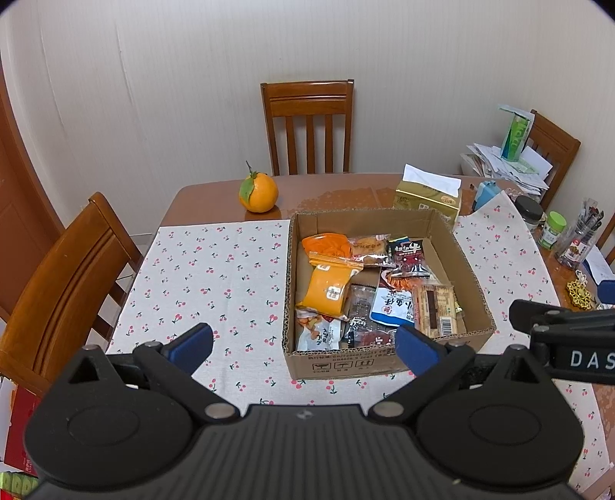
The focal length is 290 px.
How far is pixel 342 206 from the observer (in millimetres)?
595

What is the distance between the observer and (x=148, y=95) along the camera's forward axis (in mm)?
1038

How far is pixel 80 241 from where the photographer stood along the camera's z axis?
1.348 ft

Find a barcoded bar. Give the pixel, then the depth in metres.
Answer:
(436, 308), 0.338 metres

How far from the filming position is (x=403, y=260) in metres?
0.414

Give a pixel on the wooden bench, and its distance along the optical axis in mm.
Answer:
(215, 196), 641 mm

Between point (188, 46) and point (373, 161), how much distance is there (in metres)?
1.038

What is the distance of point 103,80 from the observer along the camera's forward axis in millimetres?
933

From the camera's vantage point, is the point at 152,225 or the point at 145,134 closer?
the point at 145,134

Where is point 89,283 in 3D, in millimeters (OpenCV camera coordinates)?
(-403, 48, 425)

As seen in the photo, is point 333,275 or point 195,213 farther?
point 195,213

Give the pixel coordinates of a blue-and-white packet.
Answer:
(392, 308)

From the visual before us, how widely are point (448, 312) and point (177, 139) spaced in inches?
53.52

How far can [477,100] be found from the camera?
106.3 centimetres

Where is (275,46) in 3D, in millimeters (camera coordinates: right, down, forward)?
(-118, -874, 945)

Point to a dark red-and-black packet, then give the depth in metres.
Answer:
[409,258], 0.412 metres

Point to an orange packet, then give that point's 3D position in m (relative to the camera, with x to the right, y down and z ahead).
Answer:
(329, 289), at (0.032, 0.039, 0.356)

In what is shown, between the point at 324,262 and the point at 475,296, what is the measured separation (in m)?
0.213

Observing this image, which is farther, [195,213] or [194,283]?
[195,213]

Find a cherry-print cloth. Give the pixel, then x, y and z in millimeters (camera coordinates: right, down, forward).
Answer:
(215, 269), at (-151, 20, 476)

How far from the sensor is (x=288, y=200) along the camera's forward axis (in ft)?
2.013

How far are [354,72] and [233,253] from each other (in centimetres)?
100.8

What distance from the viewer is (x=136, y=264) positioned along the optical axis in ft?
1.766
